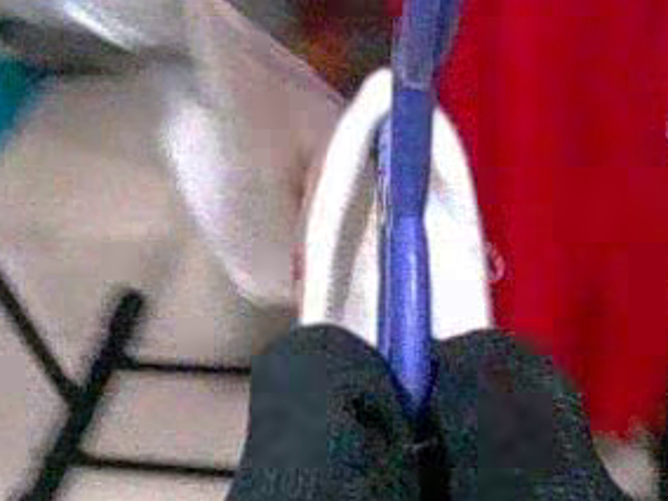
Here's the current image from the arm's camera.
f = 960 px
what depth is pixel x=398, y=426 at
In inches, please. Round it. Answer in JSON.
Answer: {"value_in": 3}
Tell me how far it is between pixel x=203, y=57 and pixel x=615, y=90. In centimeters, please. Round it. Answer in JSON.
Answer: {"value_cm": 24}
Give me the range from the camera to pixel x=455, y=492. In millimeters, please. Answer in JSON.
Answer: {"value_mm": 73}
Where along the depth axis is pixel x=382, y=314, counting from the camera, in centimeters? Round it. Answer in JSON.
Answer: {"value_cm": 10}
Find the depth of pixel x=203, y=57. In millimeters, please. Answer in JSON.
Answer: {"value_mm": 560}
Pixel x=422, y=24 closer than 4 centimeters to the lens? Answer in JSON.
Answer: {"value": false}
